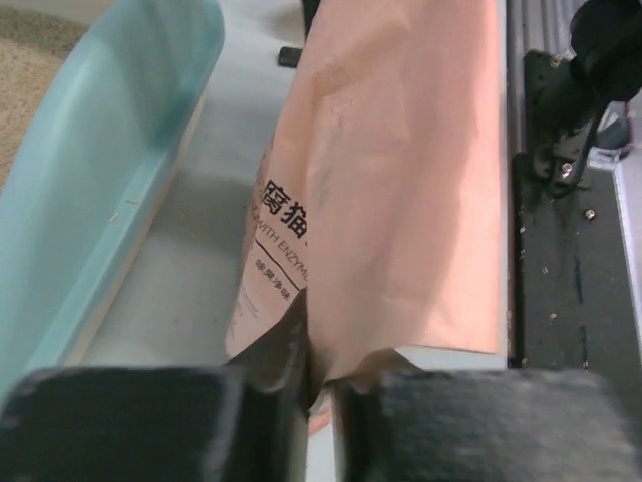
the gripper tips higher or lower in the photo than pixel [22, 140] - lower
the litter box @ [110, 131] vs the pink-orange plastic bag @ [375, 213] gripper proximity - the pink-orange plastic bag
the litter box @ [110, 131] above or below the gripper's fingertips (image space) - above
